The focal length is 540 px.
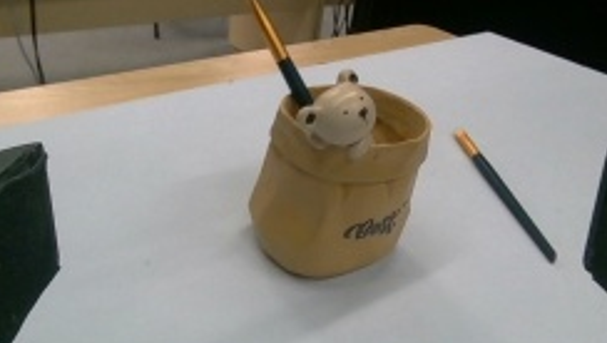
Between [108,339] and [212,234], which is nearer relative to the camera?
[108,339]

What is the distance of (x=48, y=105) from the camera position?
1.423 ft

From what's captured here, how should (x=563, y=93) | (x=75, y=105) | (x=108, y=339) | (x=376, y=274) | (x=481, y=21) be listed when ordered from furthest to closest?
(x=481, y=21) > (x=563, y=93) > (x=75, y=105) > (x=376, y=274) > (x=108, y=339)

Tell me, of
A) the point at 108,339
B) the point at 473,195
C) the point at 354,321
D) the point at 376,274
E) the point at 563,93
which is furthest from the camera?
the point at 563,93

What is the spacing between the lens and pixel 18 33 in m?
1.43

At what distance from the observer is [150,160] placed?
35.2 centimetres

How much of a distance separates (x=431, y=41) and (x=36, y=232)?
0.69 metres

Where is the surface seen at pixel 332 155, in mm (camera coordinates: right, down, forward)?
(12, -7, 240)

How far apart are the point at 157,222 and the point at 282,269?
0.08 metres

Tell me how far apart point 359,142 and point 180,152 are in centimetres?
16.8

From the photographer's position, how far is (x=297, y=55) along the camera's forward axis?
61.1 centimetres

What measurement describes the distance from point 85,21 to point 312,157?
1.50m

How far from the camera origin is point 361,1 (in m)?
1.59

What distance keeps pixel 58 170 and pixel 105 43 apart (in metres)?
2.22

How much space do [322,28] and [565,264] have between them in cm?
184.8

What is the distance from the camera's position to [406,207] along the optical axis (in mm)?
283

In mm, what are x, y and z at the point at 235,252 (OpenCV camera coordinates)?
(-37, 43, 287)

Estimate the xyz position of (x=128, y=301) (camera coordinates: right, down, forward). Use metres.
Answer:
(-0.082, 0.061, 0.248)

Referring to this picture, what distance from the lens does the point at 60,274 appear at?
0.26 meters

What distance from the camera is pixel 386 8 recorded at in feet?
5.00

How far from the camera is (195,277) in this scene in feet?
0.88

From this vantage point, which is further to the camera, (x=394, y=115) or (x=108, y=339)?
(x=394, y=115)
